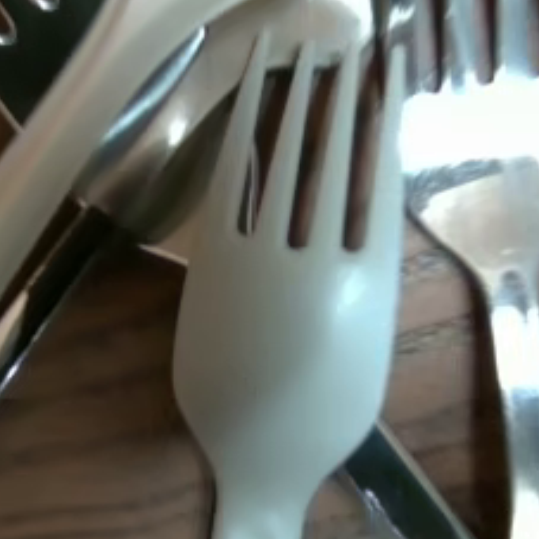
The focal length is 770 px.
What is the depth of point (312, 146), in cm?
9.2
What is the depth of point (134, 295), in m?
0.105
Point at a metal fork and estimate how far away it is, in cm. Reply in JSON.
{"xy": [15, 58], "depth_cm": 9.6}
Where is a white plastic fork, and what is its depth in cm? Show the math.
Position in the image: (288, 309)
Edges: (182, 410), (369, 431)
Apparent size = √((369 − 182)² + (431 − 410)²) = 188 px
Actual size ≈ 2.4 cm
Distance = focal length × actual size ÷ apparent size = 770 × 2.4 ÷ 188 = 9.8 cm
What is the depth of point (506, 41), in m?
0.094
